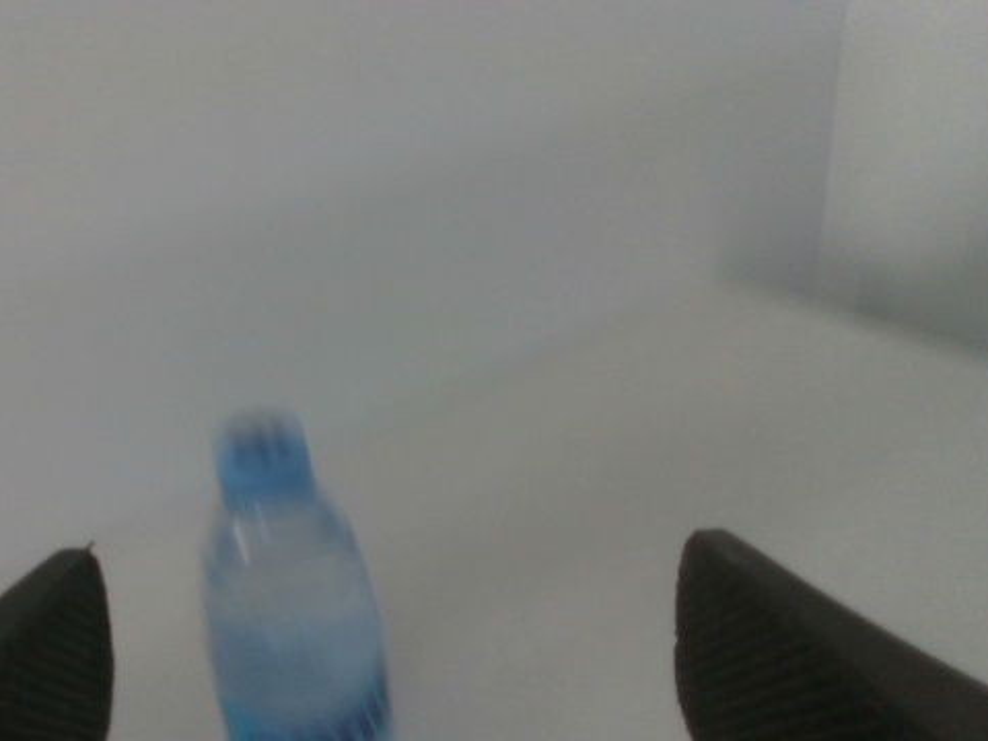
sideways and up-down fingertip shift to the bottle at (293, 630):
2.7 centimetres left; 12.6 centimetres down
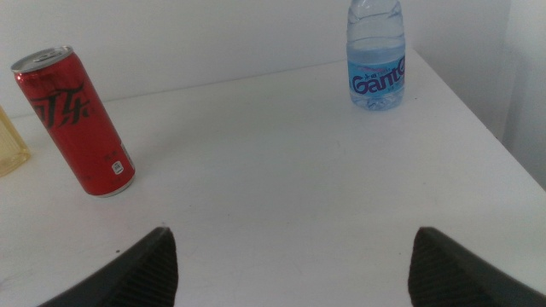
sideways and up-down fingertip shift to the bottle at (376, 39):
10.4 centimetres right; 4.0 centimetres up
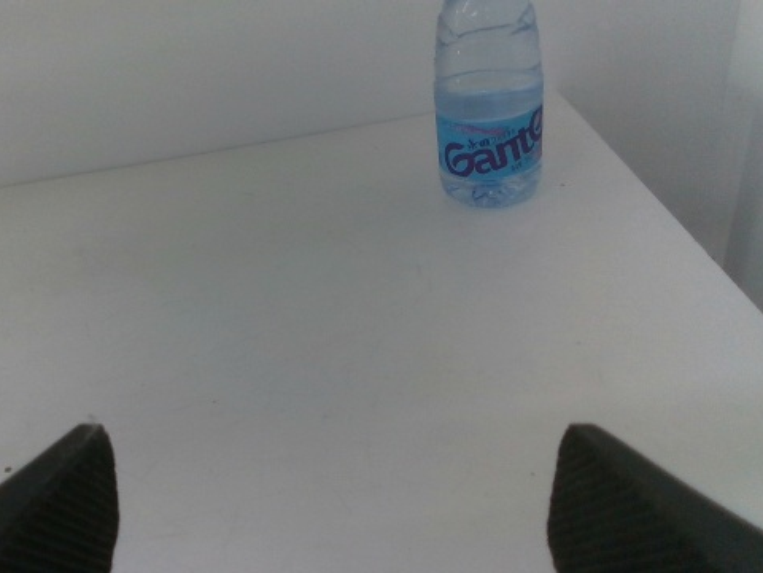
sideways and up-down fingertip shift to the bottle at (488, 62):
10.3 centimetres right; 4.7 centimetres up
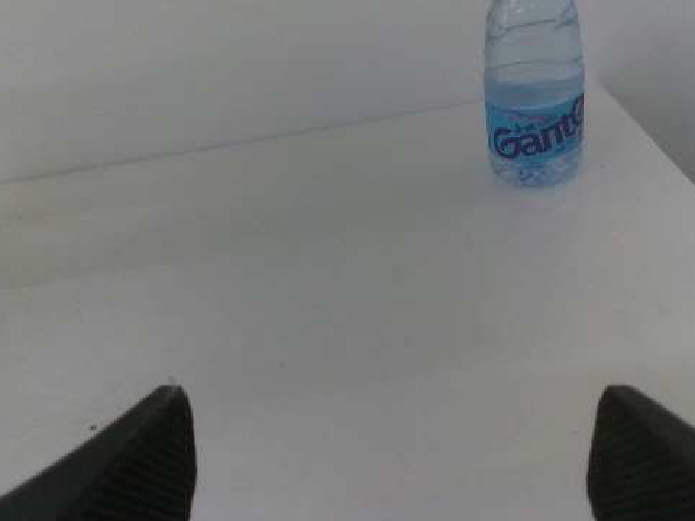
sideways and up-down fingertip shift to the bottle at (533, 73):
10.4 centimetres right; 3.7 centimetres up
